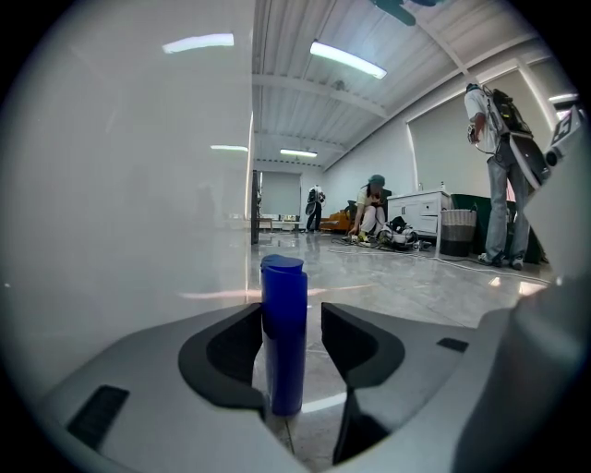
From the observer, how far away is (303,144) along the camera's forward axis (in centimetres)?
392.8

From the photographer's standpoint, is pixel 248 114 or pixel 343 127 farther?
pixel 343 127

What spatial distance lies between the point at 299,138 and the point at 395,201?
135.04 inches

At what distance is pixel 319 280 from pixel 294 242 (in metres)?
1.244

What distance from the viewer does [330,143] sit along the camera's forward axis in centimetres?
396.4

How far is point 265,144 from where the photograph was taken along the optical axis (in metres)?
3.993

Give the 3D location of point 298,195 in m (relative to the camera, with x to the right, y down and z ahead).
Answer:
(0.191, -1.629, 5.255)

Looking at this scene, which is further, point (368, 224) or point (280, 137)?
point (280, 137)

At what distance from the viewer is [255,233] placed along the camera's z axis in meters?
1.540

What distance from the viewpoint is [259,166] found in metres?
5.020

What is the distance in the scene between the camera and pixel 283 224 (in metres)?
5.289

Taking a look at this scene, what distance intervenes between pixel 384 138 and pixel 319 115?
171.5cm

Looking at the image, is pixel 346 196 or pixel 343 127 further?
pixel 346 196

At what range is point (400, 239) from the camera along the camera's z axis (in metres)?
1.212

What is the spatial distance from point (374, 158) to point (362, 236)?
8.995 feet

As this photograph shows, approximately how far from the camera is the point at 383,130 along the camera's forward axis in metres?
2.617

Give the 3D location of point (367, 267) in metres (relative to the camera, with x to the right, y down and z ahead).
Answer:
(0.401, 0.163, 0.692)
